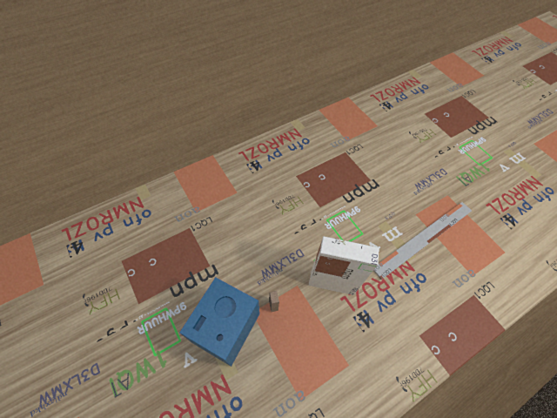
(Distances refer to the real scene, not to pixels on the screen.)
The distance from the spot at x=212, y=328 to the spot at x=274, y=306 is 10 centimetres.
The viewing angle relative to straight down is 31°.
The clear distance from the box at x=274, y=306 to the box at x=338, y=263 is 6 centimetres.
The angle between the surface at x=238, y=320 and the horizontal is 0°.
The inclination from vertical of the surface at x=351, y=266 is 0°.
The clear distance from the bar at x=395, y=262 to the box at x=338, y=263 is 4 centimetres.
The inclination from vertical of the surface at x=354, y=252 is 90°.
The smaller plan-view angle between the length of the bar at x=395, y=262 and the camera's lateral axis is 35°.
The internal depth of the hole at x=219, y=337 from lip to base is 1 centimetre.
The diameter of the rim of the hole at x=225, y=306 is 3 centimetres.
